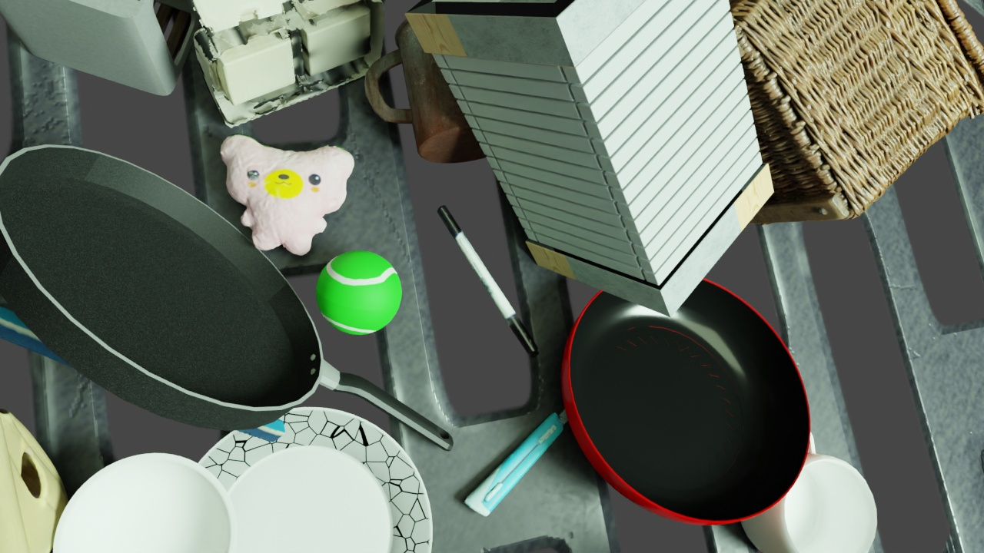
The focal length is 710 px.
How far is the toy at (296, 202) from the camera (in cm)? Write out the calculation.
Edge pixels: (222, 159), (355, 159)
Actual size parallel to the image plane ≈ 10.5 cm
Size in the image = 355 - 222 = 133 px
Depth = focal length * actual size / size in the image = 710 * 10.5 / 133 = 56.1 cm
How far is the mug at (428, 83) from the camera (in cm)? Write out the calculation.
Edge pixels: (405, 20), (481, 158)
Actual size parallel to the image plane ≈ 13.2 cm
Size in the image = sqrt((481 - 405)^2 + (158 - 20)^2) = 158 px
Depth = focal length * actual size / size in the image = 710 * 13.2 / 158 = 59.3 cm
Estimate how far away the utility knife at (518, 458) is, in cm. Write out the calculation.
Edge pixels: (566, 415), (472, 510)
Actual size parallel to the image plane ≈ 10.9 cm
Size in the image = sqrt((566 - 472)^2 + (510 - 415)^2) = 134 px
Depth = focal length * actual size / size in the image = 710 * 10.9 / 134 = 57.8 cm
